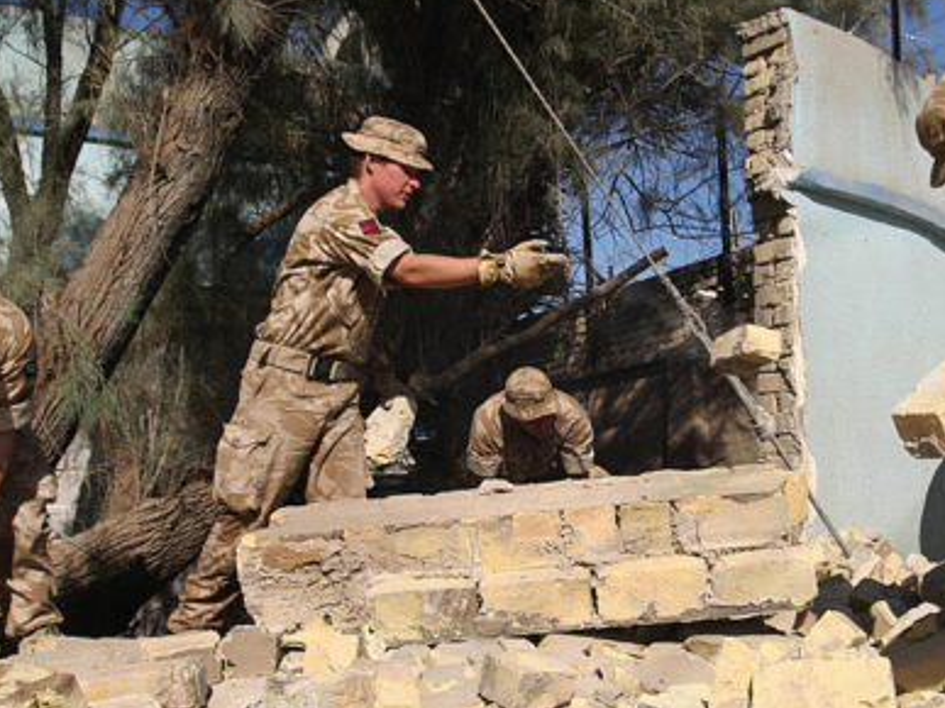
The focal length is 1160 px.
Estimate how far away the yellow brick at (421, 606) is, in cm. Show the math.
Edge pixels: (365, 610), (478, 610)
True size ≈ 36.7 cm
Size in the image = 478 - 365 = 113 px
Distance from the camera = focal length · true size / size in the image = 1160 · 36.7 / 113 = 376.7 cm
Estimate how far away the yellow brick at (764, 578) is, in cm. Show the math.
Edge pixels: (711, 584), (817, 575)
True size ≈ 34.8 cm
Size in the image = √((817 - 711)² + (584 - 575)²) = 106 px
Distance from the camera = focal length · true size / size in the image = 1160 · 34.8 / 106 = 380.8 cm
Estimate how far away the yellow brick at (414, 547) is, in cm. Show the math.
Edge pixels: (368, 551), (474, 549)
True size ≈ 35.9 cm
Size in the image = √((474 - 368)² + (551 - 549)²) = 106 px
Distance from the camera = focal length · true size / size in the image = 1160 · 35.9 / 106 = 392.9 cm
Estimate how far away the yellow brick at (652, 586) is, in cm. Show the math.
Edge pixels: (595, 597), (708, 586)
True size ≈ 37.4 cm
Size in the image = √((708 - 595)² + (597 - 586)²) = 114 px
Distance from the camera = focal length · true size / size in the image = 1160 · 37.4 / 114 = 380.6 cm
